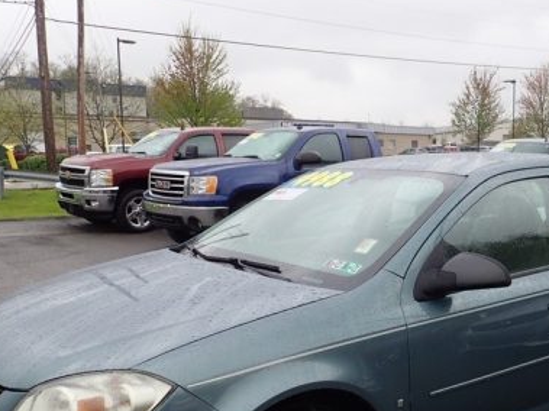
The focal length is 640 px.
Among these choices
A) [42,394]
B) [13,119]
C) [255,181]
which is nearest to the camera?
[42,394]

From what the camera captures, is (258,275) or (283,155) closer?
(258,275)

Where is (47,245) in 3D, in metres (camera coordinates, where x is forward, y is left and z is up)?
(10.90, 3.72, -0.68)

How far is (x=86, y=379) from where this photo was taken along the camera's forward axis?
7.04 feet

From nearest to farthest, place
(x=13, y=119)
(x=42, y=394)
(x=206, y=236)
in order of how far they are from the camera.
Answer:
(x=42, y=394) → (x=206, y=236) → (x=13, y=119)

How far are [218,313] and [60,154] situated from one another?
187ft

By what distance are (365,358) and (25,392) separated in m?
1.21

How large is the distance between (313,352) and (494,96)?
42323 millimetres

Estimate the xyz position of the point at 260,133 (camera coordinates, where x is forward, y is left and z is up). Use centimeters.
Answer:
(1118, 23, 121)

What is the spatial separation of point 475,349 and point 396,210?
765mm

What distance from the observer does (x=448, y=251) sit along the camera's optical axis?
2815mm

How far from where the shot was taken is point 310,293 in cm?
259

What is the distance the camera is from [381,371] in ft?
8.07

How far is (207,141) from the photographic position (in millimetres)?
12584

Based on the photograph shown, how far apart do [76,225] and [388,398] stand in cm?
1198

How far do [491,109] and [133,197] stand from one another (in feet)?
110

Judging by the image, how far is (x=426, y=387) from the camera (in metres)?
2.59

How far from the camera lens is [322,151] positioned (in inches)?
411

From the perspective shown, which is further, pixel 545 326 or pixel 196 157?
pixel 196 157

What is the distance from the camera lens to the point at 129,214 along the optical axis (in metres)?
12.2

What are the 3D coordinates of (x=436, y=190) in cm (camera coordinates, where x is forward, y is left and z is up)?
(306, -78, 7)

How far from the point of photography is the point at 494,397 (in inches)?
111

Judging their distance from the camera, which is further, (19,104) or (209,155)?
(19,104)
